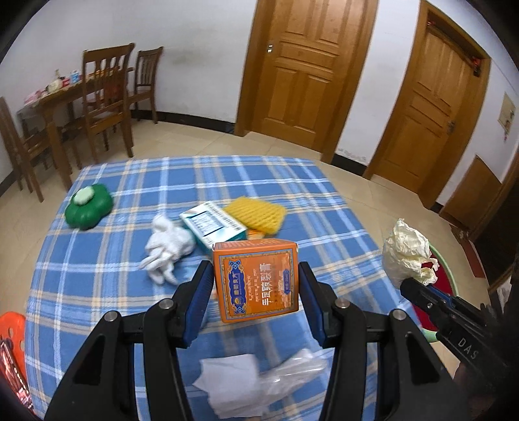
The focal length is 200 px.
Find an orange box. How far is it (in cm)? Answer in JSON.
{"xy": [258, 278], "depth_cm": 10.5}
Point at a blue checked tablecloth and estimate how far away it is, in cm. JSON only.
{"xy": [97, 291], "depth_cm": 16.9}
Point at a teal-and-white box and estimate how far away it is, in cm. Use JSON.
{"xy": [214, 227], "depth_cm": 23.2}
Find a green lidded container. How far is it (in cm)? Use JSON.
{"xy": [88, 207], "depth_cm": 22.1}
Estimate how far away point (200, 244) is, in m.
0.226
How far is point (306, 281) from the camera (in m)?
0.098
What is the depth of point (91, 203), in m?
0.229
